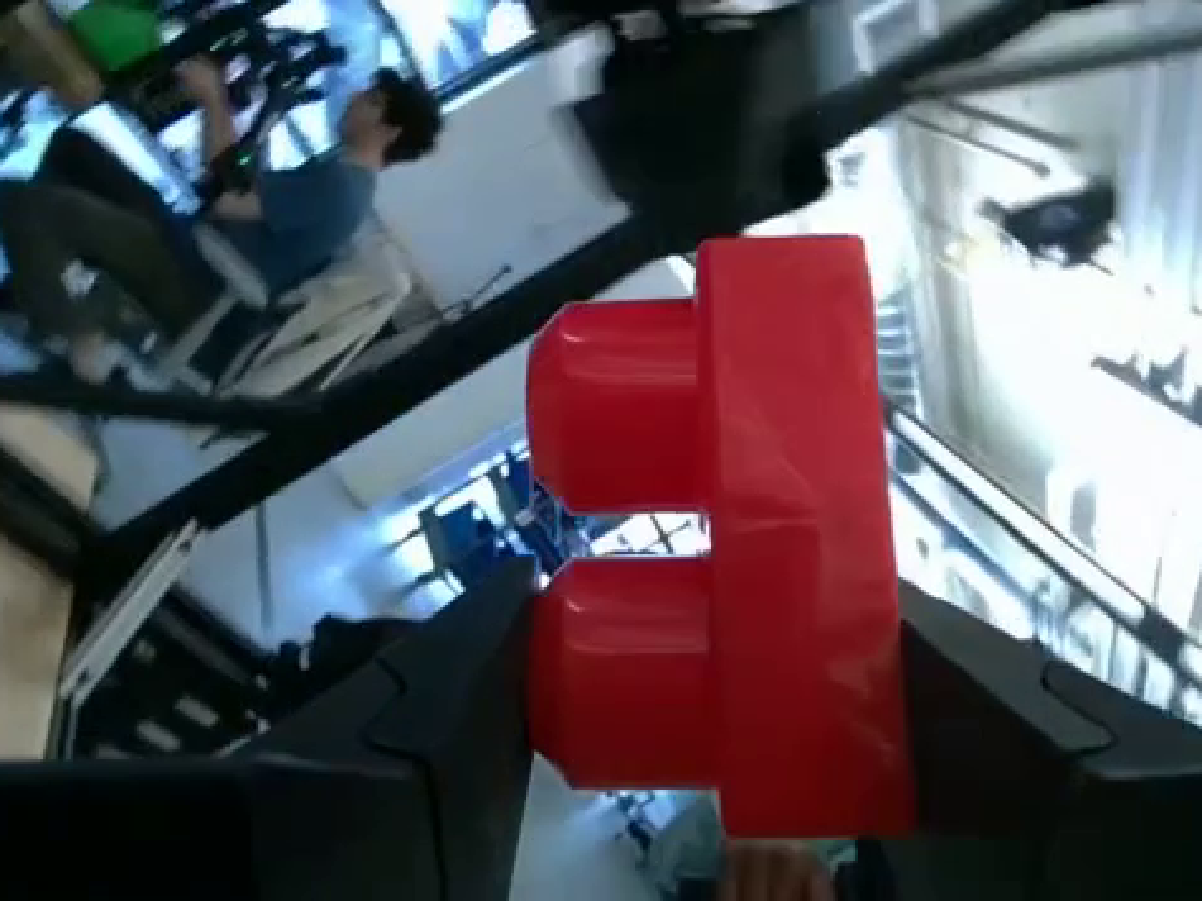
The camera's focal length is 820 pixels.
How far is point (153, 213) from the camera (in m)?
2.051
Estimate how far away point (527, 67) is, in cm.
446.2
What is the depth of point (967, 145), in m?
2.990
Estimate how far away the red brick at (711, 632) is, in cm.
8.8
